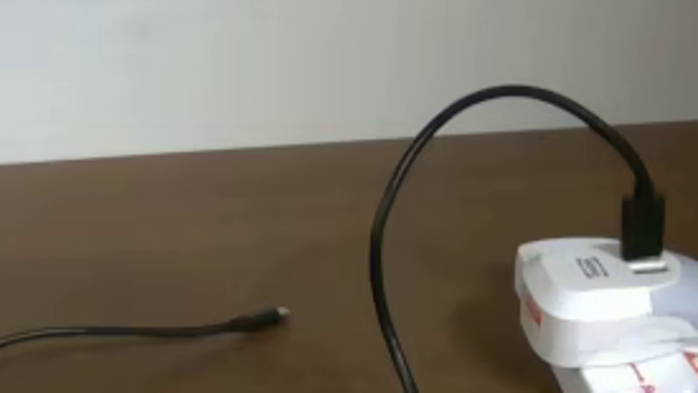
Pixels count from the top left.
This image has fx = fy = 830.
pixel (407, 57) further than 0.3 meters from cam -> yes
